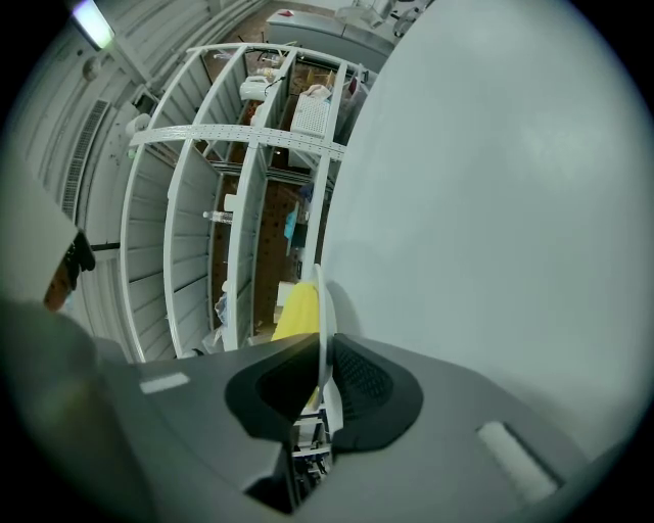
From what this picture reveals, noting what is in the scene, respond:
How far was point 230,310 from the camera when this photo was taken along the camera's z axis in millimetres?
761

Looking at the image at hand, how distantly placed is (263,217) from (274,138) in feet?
2.431

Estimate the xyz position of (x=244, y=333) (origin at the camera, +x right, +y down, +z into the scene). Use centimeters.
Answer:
(-67.0, 59.5, 107.4)

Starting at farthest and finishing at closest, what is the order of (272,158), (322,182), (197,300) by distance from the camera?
1. (272,158)
2. (197,300)
3. (322,182)

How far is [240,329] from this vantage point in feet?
2.948

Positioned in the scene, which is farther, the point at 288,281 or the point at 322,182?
the point at 288,281

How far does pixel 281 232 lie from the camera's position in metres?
1.389

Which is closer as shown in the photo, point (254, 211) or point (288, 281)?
point (254, 211)

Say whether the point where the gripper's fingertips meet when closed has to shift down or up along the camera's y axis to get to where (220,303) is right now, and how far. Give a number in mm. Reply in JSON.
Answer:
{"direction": "down", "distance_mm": 216}

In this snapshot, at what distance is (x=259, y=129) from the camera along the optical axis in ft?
2.181

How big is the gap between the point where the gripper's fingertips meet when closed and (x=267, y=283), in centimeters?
143.8

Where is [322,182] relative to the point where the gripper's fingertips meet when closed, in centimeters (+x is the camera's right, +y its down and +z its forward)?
(-2.9, -48.6, 70.9)

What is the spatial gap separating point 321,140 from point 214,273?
4.651 feet

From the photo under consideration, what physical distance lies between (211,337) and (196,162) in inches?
46.25

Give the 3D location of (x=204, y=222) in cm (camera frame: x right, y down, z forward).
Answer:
(-99.8, -29.8, 103.1)

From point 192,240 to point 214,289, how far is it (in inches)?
23.22

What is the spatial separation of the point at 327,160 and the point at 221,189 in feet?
3.342

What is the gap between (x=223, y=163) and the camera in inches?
42.48

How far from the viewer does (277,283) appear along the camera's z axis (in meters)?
1.442

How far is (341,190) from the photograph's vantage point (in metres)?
0.205

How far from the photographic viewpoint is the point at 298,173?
126.8cm

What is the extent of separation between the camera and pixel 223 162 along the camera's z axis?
3.534 feet

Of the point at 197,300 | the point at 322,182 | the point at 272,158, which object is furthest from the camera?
the point at 272,158

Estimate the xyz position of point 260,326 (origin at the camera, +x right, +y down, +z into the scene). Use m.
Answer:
(-0.459, 0.450, 0.934)

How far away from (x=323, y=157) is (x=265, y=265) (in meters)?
1.036
